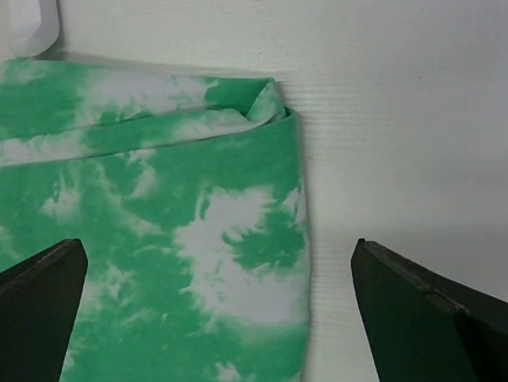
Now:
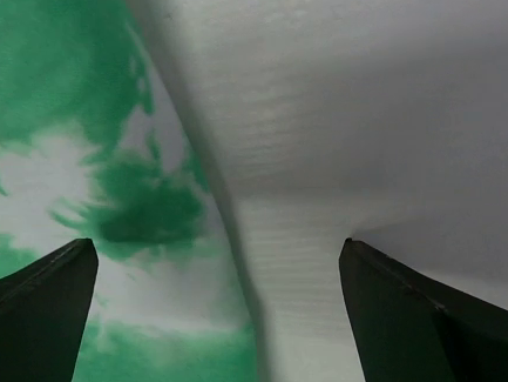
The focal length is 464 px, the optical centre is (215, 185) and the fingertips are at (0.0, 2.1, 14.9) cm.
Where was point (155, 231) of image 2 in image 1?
[278, 252]
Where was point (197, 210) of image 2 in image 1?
[303, 246]
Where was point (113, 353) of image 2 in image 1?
[216, 334]
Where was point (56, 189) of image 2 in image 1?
[236, 219]
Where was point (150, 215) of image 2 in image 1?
[280, 242]
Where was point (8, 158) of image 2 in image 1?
[224, 197]
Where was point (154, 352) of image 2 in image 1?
[244, 334]
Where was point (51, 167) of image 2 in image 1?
[243, 206]
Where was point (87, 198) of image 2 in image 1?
[252, 226]
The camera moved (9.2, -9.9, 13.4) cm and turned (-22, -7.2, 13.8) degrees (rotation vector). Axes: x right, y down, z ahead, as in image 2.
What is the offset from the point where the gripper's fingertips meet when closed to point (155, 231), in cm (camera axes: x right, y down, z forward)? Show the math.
Same point in image 1: (278, 252)
Lens distortion: small
Corrected for the turn = (278, 252) rotated by (22, 7.2, -13.8) degrees = (334, 46)
Disparity in y = 46 - 231 = -185 px
Pixels from centre = 46 - 185 = -139 px
Depth = (focal length * move down - pixels from centre * move ahead) / disparity = (464 * (-9.9) - (-139) * 13.4) / (-185) = (-4593.6 - (-1862.6)) / (-185) = -2731 / (-185) = 14.8 cm
Right of the camera = (x - centre x) * depth / focal length = (155 - 215) * 14.8 / 464 = -1.9 cm
Down from the camera = (y - centre y) * depth / focal length = (231 - 185) * 14.8 / 464 = 1.5 cm
From the fingertips = (right, down, depth) - fingertips = (-1.9, 1.5, 14.8) - (0.0, 2.1, 14.9) = (-1.9, -0.6, -0.1) cm
Is that point where the fingertips would close? yes
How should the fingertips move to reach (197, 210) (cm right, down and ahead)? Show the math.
Same point in image 1: (303, 246)
Lens distortion: small
Corrected for the turn = (303, 246) rotated by (22, 7.2, -13.8) degrees = (360, 33)
Disparity in y = 33 - 210 = -177 px
Pixels from centre = 33 - 185 = -152 px
Depth = (focal length * move down - pixels from centre * move ahead) / disparity = (464 * (-9.9) - (-152) * 13.4) / (-177) = (-4593.6 - (-2036.8)) / (-177) = -2556.8 / (-177) = 14.4 cm
Right of the camera = (x - centre x) * depth / focal length = (197 - 215) * 14.4 / 464 = -0.6 cm
Down from the camera = (y - centre y) * depth / focal length = (210 - 185) * 14.4 / 464 = 0.8 cm
From the fingertips = (right, down, depth) - fingertips = (-0.6, 0.8, 14.4) - (0.0, 2.1, 14.9) = (-0.6, -1.3, -0.5) cm
Is that point where the fingertips would close? maybe
